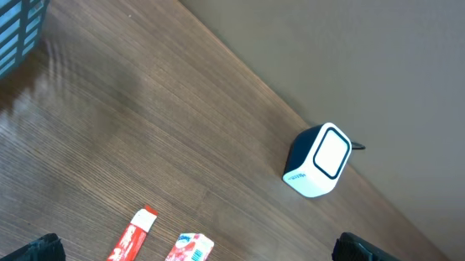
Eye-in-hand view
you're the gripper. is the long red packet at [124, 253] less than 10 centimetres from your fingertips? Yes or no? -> No.
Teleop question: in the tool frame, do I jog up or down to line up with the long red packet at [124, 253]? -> Down.
